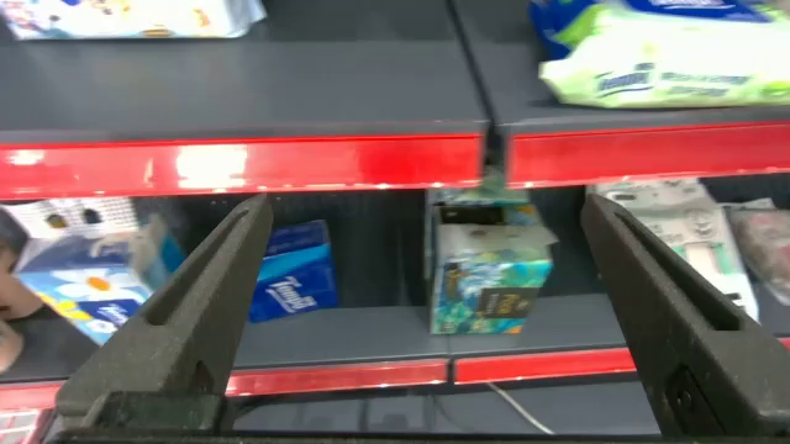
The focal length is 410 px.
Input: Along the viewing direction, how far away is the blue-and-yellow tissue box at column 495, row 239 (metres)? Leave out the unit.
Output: 0.489
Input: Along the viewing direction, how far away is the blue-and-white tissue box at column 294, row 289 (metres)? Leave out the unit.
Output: 0.602
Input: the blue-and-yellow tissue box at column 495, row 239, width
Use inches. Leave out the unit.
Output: 5.4
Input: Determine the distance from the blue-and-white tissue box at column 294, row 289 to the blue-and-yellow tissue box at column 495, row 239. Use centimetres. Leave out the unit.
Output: 30.0
